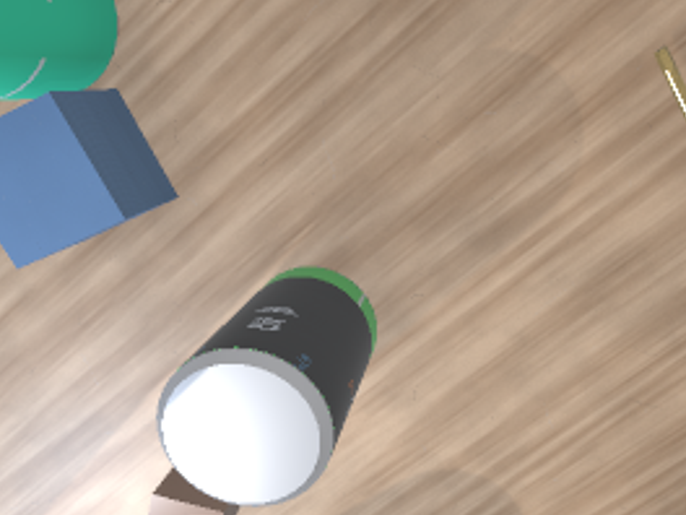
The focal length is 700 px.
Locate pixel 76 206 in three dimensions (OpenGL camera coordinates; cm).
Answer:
(-10.9, 1.9, -32.6)

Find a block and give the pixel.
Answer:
(185, 503)

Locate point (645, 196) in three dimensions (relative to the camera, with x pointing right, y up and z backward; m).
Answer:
(0.149, 0.030, -0.329)

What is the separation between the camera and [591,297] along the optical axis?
346 millimetres

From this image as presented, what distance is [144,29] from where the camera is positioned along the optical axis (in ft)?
1.177

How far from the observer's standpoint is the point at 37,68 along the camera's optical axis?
1.024ft

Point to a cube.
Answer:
[58, 172]

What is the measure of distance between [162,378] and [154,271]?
0.199 ft

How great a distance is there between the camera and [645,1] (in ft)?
1.016

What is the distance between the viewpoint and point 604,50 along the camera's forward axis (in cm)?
31.8

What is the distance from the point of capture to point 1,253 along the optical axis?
0.403m

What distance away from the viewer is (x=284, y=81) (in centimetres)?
35.1

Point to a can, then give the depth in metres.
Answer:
(271, 388), 0.256 metres

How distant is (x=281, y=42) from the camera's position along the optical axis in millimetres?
347
